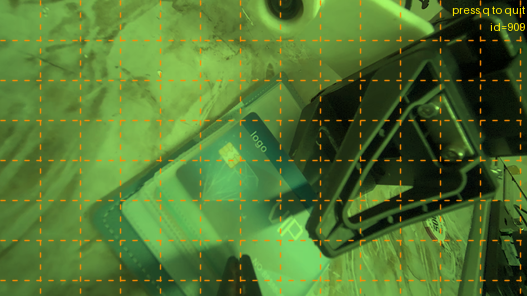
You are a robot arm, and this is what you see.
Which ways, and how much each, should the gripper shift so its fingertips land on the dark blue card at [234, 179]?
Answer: 0.1 cm left, 2.6 cm up, 2.9 cm forward
